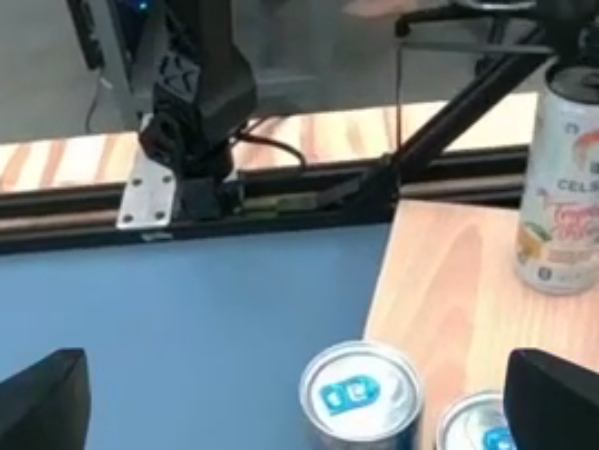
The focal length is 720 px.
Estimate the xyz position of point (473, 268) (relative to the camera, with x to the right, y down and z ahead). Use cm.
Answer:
(12.9, 3.3, 55.6)

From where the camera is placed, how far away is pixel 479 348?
1.632 ft

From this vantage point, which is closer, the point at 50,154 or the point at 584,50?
the point at 584,50

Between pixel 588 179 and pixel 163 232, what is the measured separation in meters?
0.377

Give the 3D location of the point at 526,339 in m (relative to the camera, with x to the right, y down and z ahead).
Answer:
(0.152, 0.078, 0.499)

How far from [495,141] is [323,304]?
25.8 cm

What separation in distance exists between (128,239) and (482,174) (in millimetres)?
341

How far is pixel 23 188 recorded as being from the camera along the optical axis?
0.759 meters

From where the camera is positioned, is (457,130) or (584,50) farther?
(457,130)

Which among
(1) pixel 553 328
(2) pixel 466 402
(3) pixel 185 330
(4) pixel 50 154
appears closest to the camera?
(2) pixel 466 402

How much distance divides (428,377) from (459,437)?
0.189m

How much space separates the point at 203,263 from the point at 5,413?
1.893 feet

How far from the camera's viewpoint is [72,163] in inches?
31.14

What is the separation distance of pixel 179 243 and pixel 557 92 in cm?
37.3

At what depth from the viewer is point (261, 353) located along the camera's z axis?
22.37 inches

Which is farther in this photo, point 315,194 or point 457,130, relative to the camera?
point 315,194

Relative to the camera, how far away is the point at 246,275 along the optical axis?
2.094 feet

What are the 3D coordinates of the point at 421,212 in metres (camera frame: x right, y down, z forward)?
(0.099, -0.009, 0.610)

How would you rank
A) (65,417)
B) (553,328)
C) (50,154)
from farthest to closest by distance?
1. (50,154)
2. (553,328)
3. (65,417)

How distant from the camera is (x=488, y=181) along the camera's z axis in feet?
2.284

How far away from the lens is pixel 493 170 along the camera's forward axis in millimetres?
700

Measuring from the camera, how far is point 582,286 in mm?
523

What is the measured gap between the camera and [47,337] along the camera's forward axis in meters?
0.596
